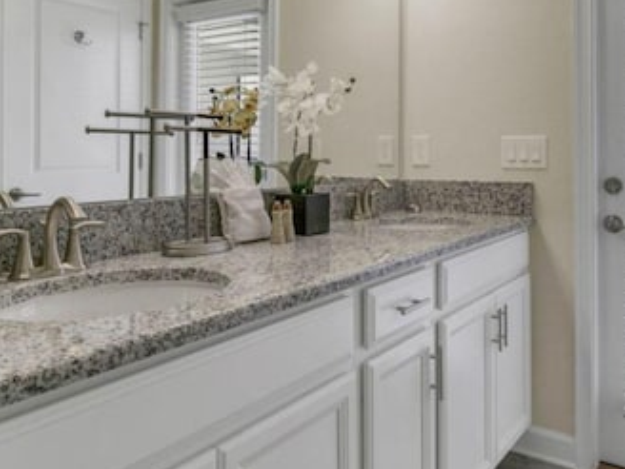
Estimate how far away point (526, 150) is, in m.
2.281
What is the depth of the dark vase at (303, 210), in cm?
186.6
